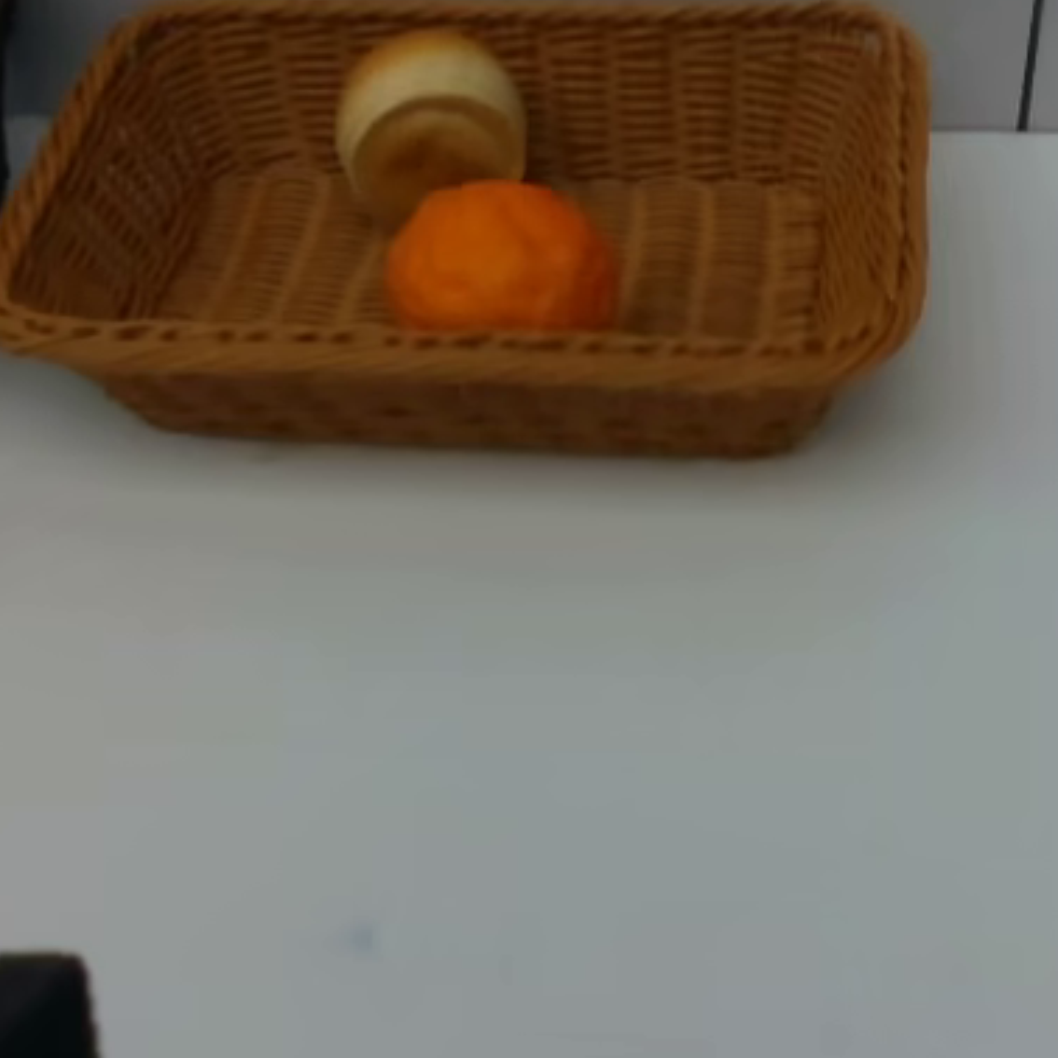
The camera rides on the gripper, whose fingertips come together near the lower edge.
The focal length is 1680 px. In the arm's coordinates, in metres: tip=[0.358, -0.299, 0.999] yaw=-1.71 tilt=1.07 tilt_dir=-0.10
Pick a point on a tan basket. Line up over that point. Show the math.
Tan basket: at (449, 412)
Spot straight below the gripper: below the image
Offset right in the image ≈ -0.084 m
Offset up in the image ≈ 0.332 m
Image right, in the arm's axes = (cos(yaw), sin(yaw)) = (cos(-1.71), sin(-1.71)) = (-0.139, -0.990)
Image up, in the arm's axes = (-sin(yaw), cos(yaw)) = (0.990, -0.139)
Move = offset right × image right + offset up × image up = -0.084 × (-0.139, -0.990) + 0.332 × (0.990, -0.139) = (0.340, 0.037) m
New position = tip + move = (0.358, -0.299) + (0.340, 0.037) = (0.698, -0.262) m
Distance to move = √(0.340² + 0.037²) = 0.342 m
Lined up to begin with (within 0.02 m)? 0.342 ≥ 0.02, so no
